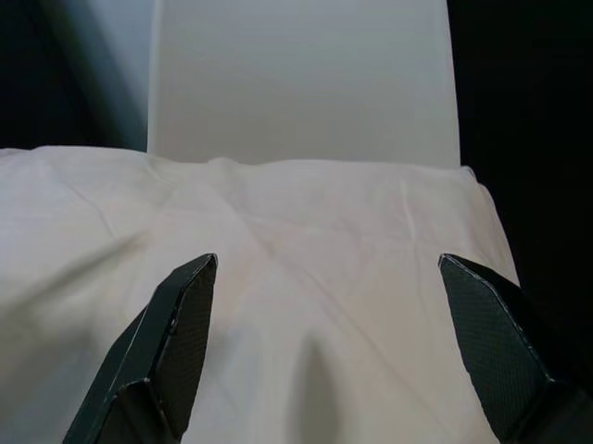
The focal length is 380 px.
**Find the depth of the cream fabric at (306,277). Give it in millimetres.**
~197 mm

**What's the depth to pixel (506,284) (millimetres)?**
~87 mm

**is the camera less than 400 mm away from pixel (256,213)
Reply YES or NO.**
YES

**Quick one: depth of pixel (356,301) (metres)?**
~0.186 m

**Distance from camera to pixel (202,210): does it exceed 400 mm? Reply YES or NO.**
NO

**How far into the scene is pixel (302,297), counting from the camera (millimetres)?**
~187 mm

